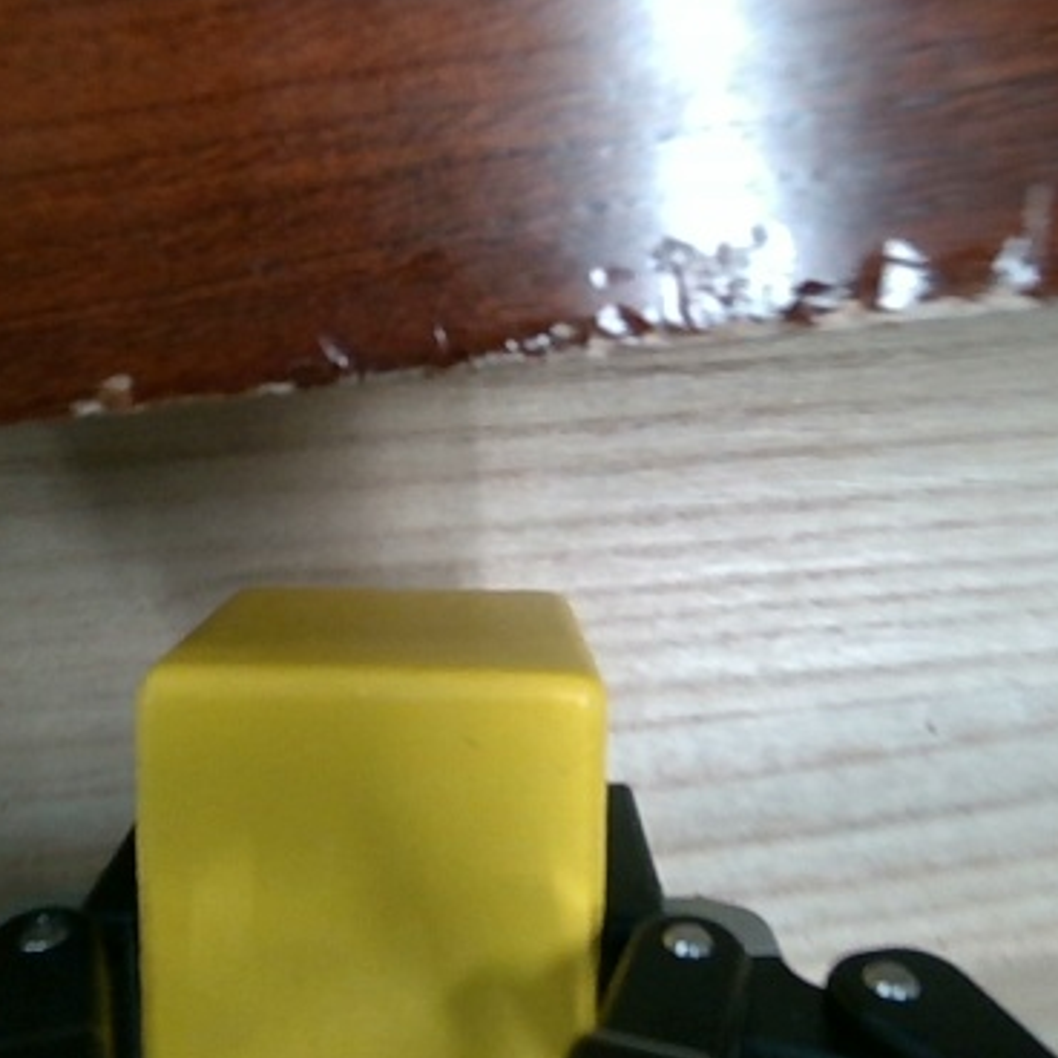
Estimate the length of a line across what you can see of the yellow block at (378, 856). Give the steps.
Physical size ≈ 4.8 cm
Opposite edges: (139, 856), (602, 856)
Size in pixels = 602 − 139 = 463 px
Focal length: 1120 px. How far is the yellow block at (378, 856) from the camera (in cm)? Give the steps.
Distance = focal length × physical size / size in pixels = 1120 × 4.8 / 463 = 11.6 cm
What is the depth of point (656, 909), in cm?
12.2
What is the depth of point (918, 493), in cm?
20.5
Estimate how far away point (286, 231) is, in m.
0.11
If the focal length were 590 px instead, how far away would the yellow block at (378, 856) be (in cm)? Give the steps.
Distance = focal length × physical size / size in pixels = 590 × 4.8 / 463 = 6.1 cm
